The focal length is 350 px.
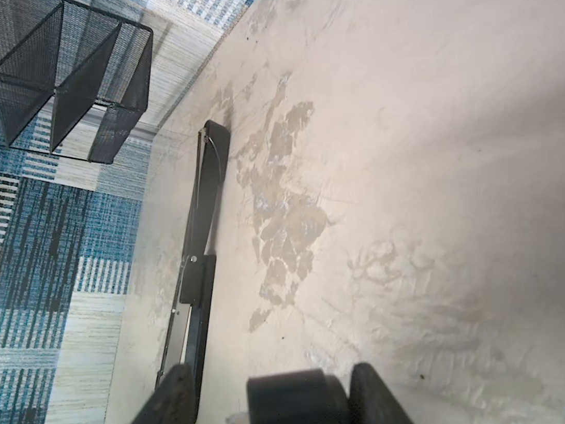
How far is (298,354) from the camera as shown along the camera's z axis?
228 mm

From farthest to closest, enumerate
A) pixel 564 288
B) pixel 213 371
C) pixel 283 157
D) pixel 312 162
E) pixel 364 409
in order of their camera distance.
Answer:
pixel 213 371 → pixel 283 157 → pixel 312 162 → pixel 564 288 → pixel 364 409

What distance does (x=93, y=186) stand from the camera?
802 mm

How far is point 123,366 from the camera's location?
0.641m

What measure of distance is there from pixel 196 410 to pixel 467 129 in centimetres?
32.5

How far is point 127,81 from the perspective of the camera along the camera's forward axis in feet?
2.027

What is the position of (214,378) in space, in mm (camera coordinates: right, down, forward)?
(-62, 139, 322)

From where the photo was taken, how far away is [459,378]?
14.3cm

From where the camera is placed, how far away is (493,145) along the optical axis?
144 millimetres

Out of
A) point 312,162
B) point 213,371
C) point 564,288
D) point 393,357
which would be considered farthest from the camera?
point 213,371

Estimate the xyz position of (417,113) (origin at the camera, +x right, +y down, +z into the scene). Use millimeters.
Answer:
(68, -47, 177)

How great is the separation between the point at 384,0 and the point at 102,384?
861 millimetres

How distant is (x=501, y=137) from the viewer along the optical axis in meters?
0.141

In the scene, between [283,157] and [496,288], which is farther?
[283,157]

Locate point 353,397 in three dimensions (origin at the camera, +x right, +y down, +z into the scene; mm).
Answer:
(18, 44, 92)

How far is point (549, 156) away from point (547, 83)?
0.026 meters

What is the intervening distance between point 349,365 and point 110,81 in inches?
25.35

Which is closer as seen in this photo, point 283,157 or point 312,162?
point 312,162

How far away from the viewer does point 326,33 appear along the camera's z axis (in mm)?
258

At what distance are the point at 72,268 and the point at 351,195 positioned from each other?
75.5cm

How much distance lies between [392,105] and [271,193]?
0.127 meters

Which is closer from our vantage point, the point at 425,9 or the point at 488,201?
the point at 488,201

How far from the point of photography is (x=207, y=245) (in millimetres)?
393
